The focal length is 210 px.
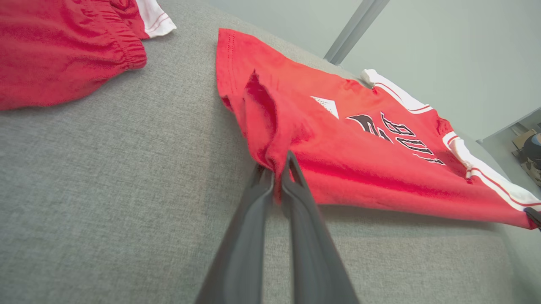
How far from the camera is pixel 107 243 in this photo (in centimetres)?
10.2

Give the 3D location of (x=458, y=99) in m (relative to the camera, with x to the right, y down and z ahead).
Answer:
(0.770, -0.188, 0.816)

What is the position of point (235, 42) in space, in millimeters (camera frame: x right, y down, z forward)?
(-40, -115, 229)

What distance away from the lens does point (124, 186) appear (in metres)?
0.118

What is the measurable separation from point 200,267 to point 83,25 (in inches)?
6.80

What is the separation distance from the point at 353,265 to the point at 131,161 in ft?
0.555

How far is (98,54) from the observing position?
0.434 feet

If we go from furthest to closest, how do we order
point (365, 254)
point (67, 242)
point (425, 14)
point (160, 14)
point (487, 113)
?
1. point (487, 113)
2. point (425, 14)
3. point (160, 14)
4. point (365, 254)
5. point (67, 242)

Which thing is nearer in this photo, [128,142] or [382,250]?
[128,142]

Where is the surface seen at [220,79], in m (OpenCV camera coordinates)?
(-0.046, -0.061, 0.190)

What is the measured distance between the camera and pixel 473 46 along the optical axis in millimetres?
645

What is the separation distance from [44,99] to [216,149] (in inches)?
4.11

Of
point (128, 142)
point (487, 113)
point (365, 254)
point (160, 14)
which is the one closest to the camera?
point (128, 142)

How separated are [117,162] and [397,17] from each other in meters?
0.763

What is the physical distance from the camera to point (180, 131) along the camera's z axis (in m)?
0.151

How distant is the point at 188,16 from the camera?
0.790 ft

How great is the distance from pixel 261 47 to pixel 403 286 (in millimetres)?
270

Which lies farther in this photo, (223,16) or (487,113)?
(487,113)

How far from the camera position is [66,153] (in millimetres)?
113

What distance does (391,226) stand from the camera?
0.185 metres

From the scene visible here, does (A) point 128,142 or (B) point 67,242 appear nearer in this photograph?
(B) point 67,242

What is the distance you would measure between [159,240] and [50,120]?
9.9 cm

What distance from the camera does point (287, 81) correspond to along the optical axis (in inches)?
9.39
